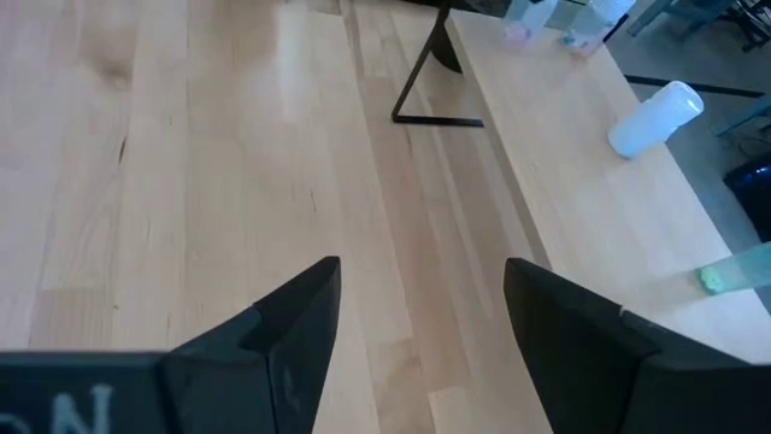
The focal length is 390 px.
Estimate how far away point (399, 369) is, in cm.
33.5
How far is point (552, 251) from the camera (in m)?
0.260
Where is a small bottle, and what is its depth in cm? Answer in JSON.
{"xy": [672, 106], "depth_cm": 29.4}
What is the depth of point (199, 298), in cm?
30.8
